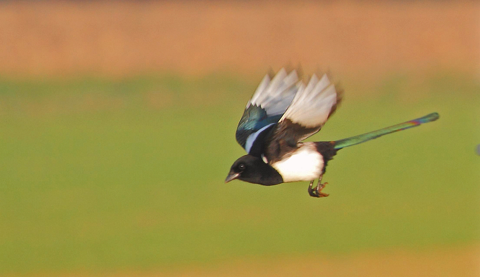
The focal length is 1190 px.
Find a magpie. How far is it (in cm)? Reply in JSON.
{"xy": [290, 127], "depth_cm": 240.1}
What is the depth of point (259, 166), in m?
2.417
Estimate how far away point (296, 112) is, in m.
2.381
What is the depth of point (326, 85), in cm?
235.8
